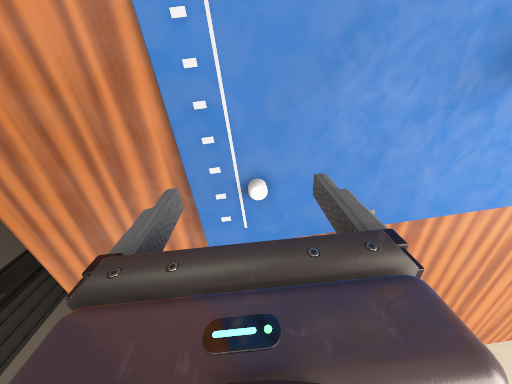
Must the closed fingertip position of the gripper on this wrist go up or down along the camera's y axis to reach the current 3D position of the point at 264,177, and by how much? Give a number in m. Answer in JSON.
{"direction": "up", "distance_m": 0.021}

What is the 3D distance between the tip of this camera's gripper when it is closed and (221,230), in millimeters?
187

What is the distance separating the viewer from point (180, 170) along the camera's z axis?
0.946 ft

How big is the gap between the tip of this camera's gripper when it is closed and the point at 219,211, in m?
0.161

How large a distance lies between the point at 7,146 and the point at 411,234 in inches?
26.10

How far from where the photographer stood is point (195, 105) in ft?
0.778

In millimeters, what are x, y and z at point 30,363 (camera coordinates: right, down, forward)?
(-54, 41, 47)

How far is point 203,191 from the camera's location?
294mm

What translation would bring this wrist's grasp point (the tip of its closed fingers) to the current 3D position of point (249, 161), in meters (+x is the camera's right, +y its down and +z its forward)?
(-0.002, -0.043, 0.114)

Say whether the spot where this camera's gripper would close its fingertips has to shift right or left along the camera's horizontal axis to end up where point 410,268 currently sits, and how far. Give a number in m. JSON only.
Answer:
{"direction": "right", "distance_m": 0.055}

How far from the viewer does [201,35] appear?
0.207 metres

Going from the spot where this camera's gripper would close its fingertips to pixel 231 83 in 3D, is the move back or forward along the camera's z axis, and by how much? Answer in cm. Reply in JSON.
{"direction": "forward", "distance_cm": 6.7}

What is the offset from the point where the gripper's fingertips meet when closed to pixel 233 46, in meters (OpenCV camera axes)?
(-0.017, -0.159, 0.050)

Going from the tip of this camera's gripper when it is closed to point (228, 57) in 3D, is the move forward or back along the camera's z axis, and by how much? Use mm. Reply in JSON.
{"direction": "forward", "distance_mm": 55}

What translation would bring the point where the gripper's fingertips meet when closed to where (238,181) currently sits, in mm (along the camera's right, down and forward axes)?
(-19, -15, 126)

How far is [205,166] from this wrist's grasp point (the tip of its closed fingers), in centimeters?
13.4

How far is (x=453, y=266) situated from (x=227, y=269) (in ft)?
2.036

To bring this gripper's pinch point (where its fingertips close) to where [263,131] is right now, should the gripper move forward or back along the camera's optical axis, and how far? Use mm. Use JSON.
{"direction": "forward", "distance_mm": 96}

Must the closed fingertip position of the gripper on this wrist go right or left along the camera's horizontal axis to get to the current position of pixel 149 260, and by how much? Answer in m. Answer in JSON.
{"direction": "left", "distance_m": 0.033}

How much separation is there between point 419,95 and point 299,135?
0.162m
